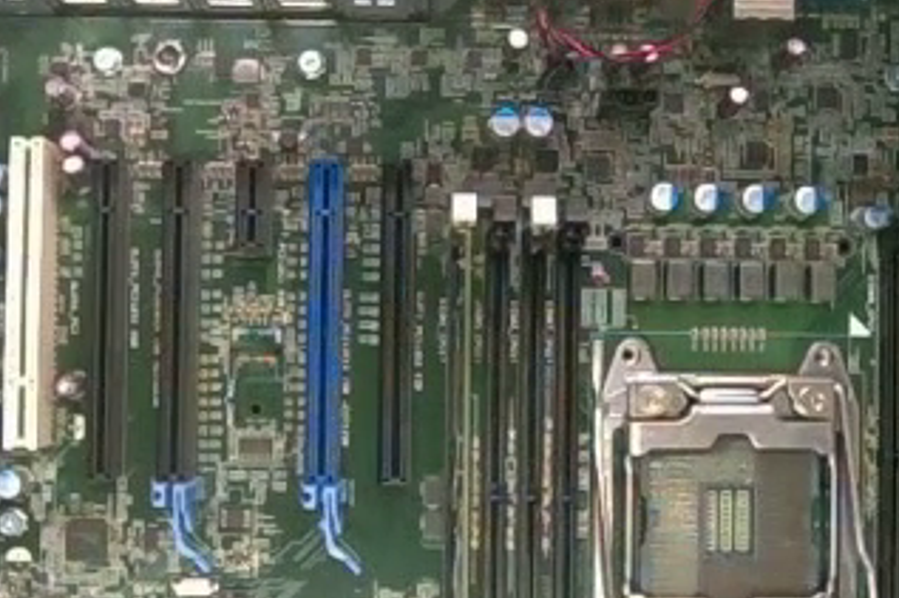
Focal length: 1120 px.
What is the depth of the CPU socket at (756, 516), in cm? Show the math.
True size ≈ 7.7 cm
Edge pixels: (595, 521), (861, 513)
Apparent size = √((861 − 595)² + (521 − 513)²) = 266 px
Distance = focal length × true size / apparent size = 1120 × 7.7 / 266 = 32.4 cm
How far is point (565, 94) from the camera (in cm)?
32.6
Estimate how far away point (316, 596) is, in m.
0.32
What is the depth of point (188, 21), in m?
0.32
